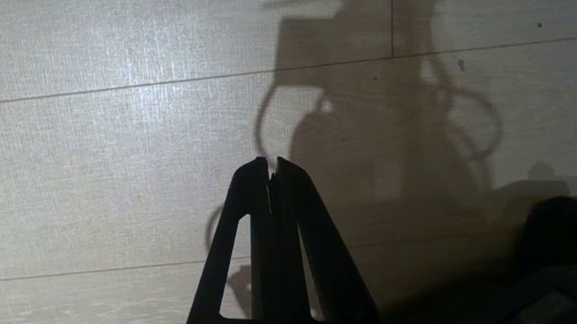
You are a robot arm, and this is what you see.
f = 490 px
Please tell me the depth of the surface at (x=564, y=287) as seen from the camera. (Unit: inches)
13.7in
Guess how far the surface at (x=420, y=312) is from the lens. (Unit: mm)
558mm
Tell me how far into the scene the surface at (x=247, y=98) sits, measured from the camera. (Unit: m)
0.477m
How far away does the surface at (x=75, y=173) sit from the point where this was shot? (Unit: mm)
477mm
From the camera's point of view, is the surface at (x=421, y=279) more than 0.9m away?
No
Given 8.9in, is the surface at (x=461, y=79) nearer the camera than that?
No
